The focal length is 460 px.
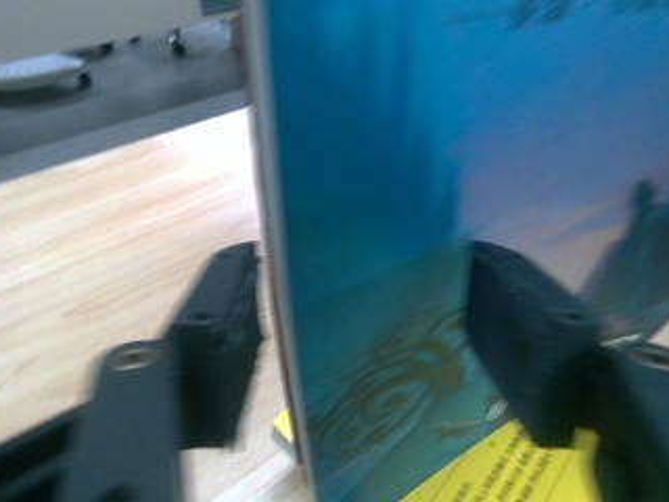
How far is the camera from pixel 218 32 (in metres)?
2.207

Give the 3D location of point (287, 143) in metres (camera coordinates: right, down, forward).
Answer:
(-0.008, -0.018, 0.074)

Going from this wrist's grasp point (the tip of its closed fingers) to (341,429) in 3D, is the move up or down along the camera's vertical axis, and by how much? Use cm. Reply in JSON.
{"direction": "down", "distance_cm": 4.3}

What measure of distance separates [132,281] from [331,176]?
28.5cm

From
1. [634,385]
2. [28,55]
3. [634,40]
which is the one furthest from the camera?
[28,55]

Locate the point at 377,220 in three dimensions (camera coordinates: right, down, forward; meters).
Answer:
(0.008, -0.006, 0.091)

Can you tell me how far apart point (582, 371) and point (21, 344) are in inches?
12.64

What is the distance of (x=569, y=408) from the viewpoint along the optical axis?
74 millimetres

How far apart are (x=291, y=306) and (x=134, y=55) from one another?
227.0cm

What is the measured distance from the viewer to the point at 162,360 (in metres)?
0.063

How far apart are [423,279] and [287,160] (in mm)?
48

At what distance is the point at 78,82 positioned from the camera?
5.842 ft

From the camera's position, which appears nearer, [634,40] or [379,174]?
[379,174]

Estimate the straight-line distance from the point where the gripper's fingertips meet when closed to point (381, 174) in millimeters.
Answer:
36

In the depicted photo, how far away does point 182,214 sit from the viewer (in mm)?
377

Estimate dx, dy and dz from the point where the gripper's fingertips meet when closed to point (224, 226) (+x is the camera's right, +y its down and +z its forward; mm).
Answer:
(-95, -27, 255)

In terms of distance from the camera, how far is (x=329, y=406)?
0.377 ft

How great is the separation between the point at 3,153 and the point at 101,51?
0.828 m

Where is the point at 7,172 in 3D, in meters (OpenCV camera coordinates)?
(-1.012, -0.243, 1.352)

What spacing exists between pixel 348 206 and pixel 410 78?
25 millimetres

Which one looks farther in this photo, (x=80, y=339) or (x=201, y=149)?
(x=201, y=149)

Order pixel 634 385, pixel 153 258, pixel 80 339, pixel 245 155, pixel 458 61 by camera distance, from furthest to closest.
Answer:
pixel 245 155
pixel 153 258
pixel 80 339
pixel 458 61
pixel 634 385

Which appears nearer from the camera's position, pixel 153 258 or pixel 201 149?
pixel 153 258

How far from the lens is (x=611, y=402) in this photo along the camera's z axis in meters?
0.063

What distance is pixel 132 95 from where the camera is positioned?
1.730m

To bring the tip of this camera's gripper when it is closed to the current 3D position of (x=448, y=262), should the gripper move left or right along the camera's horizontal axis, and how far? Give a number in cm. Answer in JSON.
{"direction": "right", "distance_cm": 2.2}

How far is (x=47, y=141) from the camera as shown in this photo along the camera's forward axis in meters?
1.482
